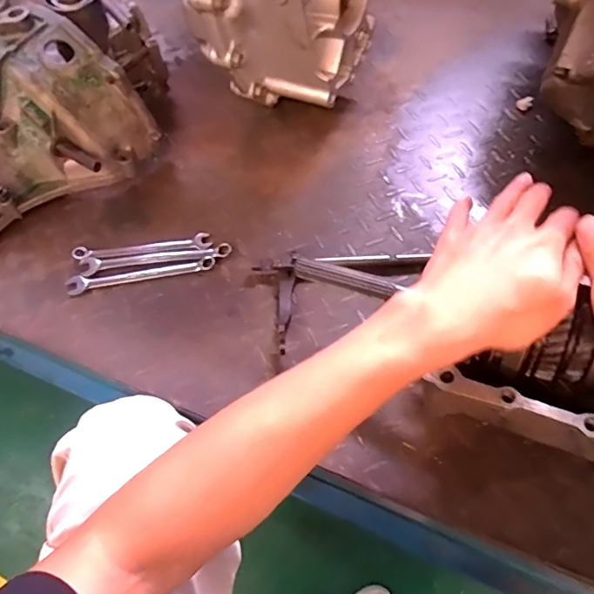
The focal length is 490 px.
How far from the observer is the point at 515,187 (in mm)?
390

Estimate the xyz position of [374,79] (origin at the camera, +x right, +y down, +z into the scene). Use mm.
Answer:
(109, -307, 689)

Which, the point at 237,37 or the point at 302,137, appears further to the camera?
the point at 302,137

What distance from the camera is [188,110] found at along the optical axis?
67.6 cm

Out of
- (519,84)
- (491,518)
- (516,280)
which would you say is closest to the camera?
(516,280)

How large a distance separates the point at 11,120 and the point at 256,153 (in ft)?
0.93

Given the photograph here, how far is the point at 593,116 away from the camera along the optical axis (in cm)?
49.8

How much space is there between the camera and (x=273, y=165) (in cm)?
62.4

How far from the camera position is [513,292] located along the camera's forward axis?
0.30 meters

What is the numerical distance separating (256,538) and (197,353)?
90.8cm

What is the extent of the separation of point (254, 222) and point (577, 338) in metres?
0.36

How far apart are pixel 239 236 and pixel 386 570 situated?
761 mm

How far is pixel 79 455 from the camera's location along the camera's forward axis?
389 mm

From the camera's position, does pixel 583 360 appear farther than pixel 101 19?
No

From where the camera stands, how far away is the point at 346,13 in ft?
1.88

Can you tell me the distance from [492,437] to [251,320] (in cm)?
25.3

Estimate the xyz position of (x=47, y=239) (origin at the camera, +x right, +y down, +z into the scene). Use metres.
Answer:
(-0.295, -0.067, 0.576)

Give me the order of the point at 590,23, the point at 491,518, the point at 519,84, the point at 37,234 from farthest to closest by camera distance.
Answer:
the point at 519,84
the point at 37,234
the point at 590,23
the point at 491,518

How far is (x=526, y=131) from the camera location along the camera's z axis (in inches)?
24.28

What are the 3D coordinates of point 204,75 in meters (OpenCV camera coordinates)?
(-0.129, -0.309, 0.681)

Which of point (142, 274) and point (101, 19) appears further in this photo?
point (101, 19)

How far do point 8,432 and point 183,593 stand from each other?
1.22m

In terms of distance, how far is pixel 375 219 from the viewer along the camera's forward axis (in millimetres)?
565
